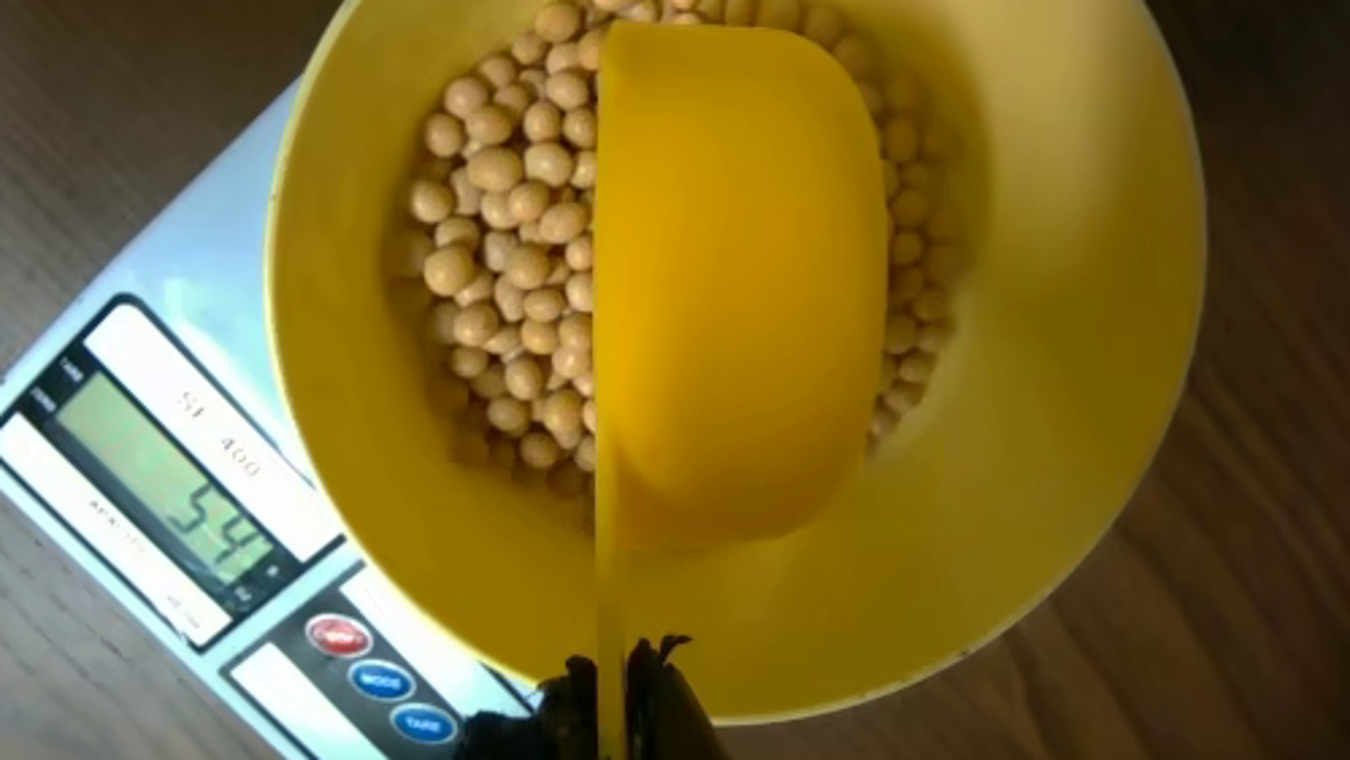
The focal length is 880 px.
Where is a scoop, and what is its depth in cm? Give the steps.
Position in the image: (739, 325)
Opposite edges: (596, 352), (880, 352)
Apparent span = 880 − 596 = 284 px
Real span ≈ 3.0 cm
Distance from the camera = focal length × real span / apparent span = 880 × 3.0 / 284 = 9.3 cm
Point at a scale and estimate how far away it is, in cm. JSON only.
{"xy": [131, 439], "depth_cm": 18.5}
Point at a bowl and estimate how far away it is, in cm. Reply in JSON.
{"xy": [823, 615], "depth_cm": 14.0}
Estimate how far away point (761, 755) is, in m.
0.225
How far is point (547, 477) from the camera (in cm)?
15.5
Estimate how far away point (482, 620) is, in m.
0.130
